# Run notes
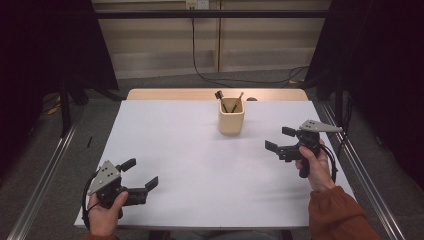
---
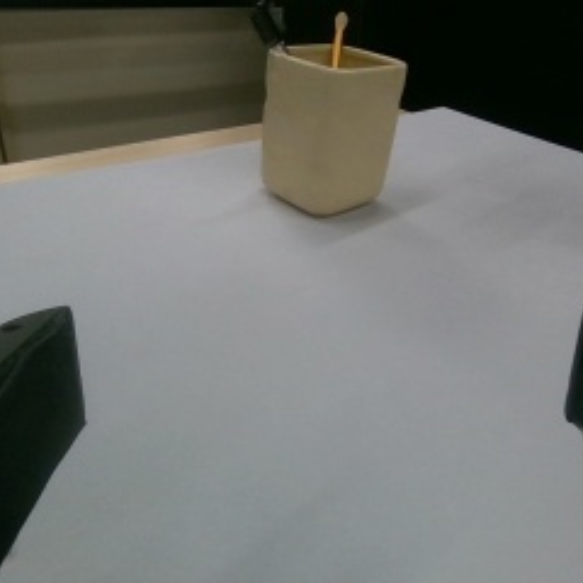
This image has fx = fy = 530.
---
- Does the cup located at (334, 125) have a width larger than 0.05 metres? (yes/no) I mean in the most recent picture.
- yes
